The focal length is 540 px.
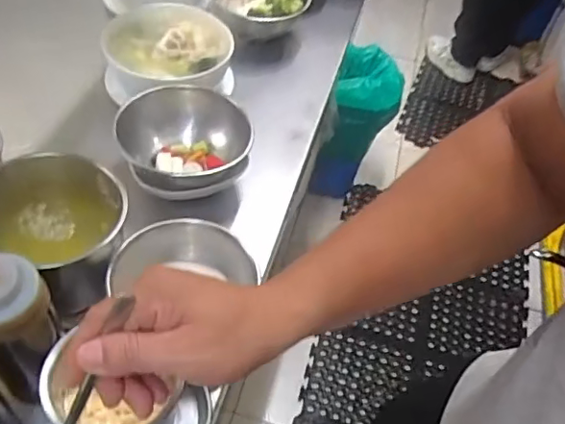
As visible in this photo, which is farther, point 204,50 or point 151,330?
point 204,50

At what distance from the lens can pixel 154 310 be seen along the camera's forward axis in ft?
1.096

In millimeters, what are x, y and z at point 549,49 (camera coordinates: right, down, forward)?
(1111, -671, 2414)

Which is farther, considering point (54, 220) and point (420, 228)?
point (54, 220)

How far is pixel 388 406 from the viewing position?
1.387 m

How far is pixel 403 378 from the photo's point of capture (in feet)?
4.719

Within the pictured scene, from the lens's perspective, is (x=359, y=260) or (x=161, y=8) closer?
(x=359, y=260)

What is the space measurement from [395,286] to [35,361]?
0.327 m

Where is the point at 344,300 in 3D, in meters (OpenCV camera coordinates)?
(0.043, 0.062, 0.376)

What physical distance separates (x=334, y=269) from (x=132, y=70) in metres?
0.490

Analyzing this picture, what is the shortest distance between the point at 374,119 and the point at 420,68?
857 mm

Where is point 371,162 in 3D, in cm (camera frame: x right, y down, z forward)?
(33.1, -18.0, 208.5)

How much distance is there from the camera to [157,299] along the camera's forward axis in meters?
0.337

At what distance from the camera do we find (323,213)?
1785mm

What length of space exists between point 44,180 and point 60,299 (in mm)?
132

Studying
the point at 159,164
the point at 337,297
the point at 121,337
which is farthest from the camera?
the point at 159,164

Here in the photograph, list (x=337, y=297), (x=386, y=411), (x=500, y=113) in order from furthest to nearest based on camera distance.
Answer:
(x=386, y=411)
(x=500, y=113)
(x=337, y=297)

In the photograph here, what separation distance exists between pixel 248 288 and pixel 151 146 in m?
0.403

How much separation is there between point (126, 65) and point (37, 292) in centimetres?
41.8

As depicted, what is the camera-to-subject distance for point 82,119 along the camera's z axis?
0.841 metres

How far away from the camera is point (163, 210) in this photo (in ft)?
2.262

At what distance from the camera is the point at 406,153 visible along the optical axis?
2134 mm

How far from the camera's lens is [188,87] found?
2.399 feet
